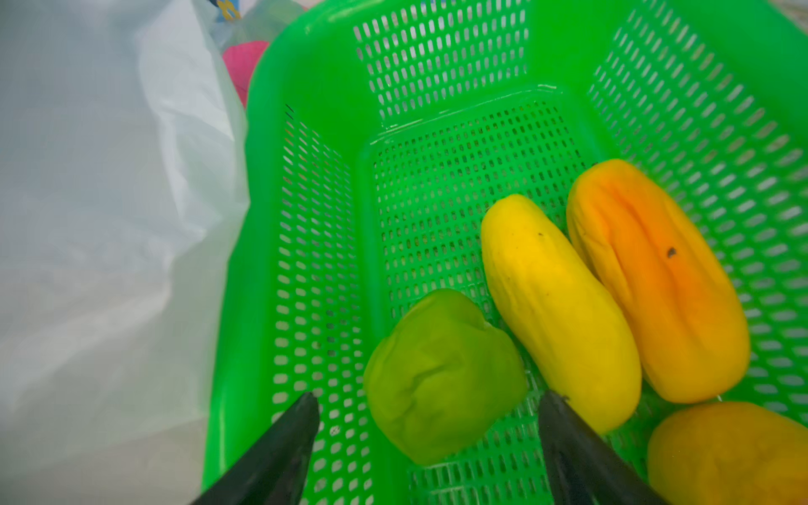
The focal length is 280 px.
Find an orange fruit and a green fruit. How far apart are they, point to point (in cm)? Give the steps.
Orange fruit: pixel (655, 279), depth ≈ 13.9 cm
Green fruit: pixel (441, 376), depth ≈ 11.9 cm
Difference across the image ≈ 11.2 cm
Depth difference = 13.9 - 11.9 = 2.0 cm
Total distance = √(difference across the image² + depth difference²) = √(11.2² + 2.0²) = 11.4 cm
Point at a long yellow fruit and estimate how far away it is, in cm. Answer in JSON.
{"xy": [560, 305], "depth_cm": 14.3}
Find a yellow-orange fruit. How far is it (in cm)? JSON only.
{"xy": [735, 454], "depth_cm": 11.3}
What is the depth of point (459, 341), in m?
0.124
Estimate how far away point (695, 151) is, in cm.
15.7
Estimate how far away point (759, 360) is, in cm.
14.0
